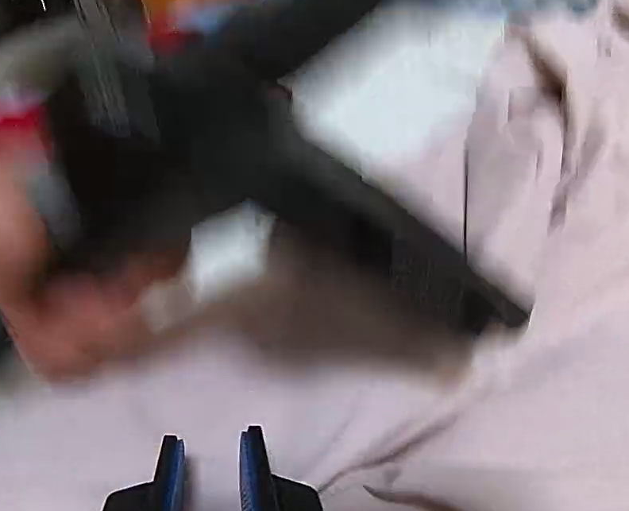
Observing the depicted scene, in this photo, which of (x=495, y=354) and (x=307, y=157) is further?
(x=495, y=354)

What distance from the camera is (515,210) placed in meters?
0.208

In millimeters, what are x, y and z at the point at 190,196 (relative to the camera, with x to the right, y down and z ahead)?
(-25, -12, 97)

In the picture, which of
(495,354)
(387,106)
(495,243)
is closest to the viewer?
(495,354)

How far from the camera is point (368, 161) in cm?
34.6

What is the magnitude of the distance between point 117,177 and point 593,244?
0.663 ft

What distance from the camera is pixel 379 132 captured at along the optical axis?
37.1cm

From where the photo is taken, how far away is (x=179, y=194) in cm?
9.7

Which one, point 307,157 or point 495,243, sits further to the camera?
point 495,243

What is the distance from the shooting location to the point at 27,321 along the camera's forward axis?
127 millimetres

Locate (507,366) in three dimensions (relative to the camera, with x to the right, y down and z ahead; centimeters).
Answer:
(7.1, 3.7, 16.3)

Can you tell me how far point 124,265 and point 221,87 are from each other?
0.224 feet

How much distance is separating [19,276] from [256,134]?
0.271ft

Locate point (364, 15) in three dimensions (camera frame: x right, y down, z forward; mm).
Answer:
(13, -53, 98)

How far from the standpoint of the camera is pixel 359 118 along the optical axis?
39.3cm

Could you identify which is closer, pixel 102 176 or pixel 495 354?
pixel 102 176

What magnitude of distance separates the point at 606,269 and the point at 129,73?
0.201 meters

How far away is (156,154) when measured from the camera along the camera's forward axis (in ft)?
0.296

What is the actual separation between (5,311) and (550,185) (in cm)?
23.2

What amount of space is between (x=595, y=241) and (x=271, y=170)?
0.592 ft

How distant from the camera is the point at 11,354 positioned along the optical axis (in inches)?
5.27

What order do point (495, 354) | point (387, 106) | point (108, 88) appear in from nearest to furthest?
point (108, 88) < point (495, 354) < point (387, 106)

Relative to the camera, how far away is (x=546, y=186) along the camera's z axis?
0.703 ft
